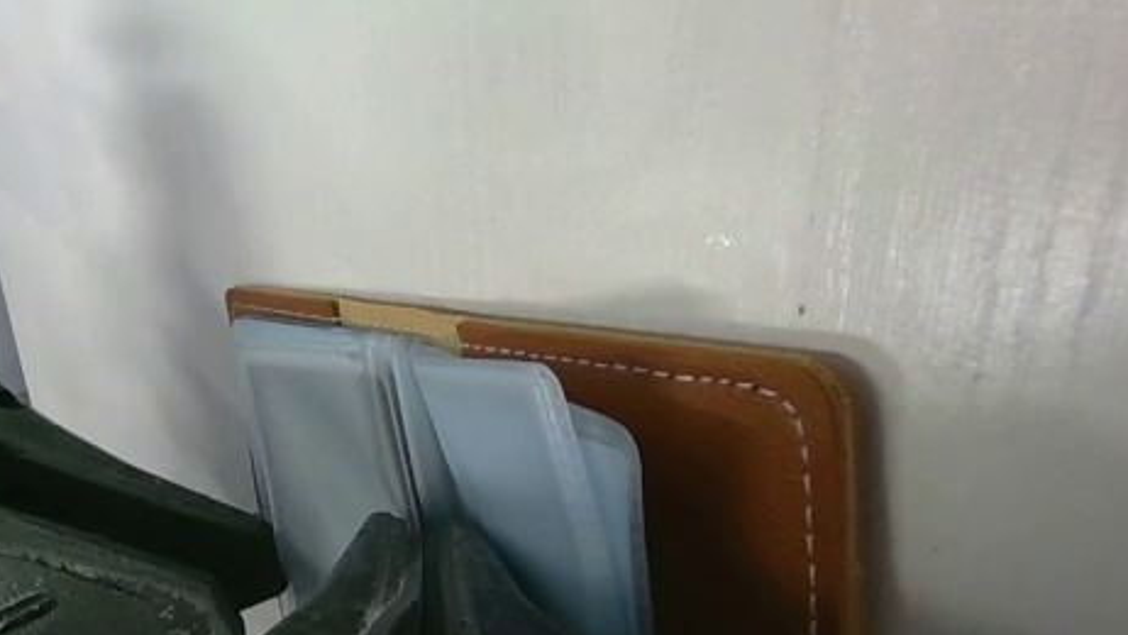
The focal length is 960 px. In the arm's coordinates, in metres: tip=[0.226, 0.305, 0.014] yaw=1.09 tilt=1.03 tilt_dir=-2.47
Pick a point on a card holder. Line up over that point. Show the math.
Card holder: pixel (745, 431)
Where the gripper would land: (462, 524)
Gap right in the image ≈ 0.049 m
Gap up in the image ≈ 0.042 m
Image right, in the arm's axes = (cos(yaw), sin(yaw)) = (cos(1.09), sin(1.09)) = (0.462, 0.887)
Image up, in the arm's axes = (-sin(yaw), cos(yaw)) = (-0.887, 0.462)
Move = gap right × image right + gap up × image up = 0.049 × (0.462, 0.887) + 0.042 × (-0.887, 0.462) = (-0.015, 0.063) m
Target = tip + move = (0.226, 0.305) + (-0.015, 0.063) = (0.211, 0.368) m
Length of the move = √((-0.015)² + 0.063²) = 0.065 m
Lined up to begin with (within 0.02 m)? 0.065 ≥ 0.02, so no
